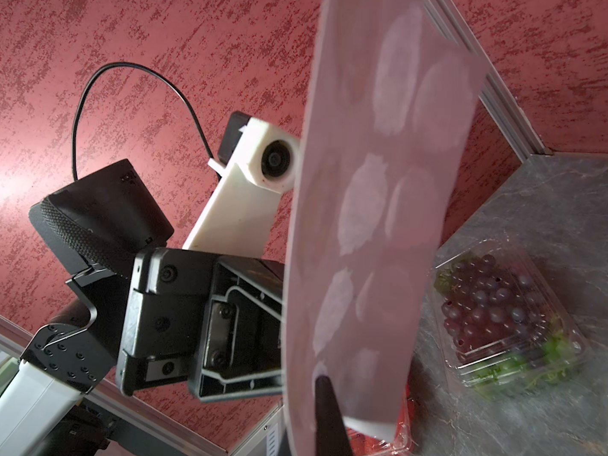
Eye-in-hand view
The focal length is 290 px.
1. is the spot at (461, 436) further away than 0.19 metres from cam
yep
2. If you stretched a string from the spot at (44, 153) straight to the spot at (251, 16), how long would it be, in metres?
approximately 0.444 metres
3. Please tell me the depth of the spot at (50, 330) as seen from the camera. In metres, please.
approximately 0.214 metres
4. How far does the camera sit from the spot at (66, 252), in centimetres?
approximately 20.2 centimetres
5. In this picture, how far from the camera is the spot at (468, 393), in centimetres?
approximately 40.1 centimetres
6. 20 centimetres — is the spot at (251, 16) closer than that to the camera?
nope
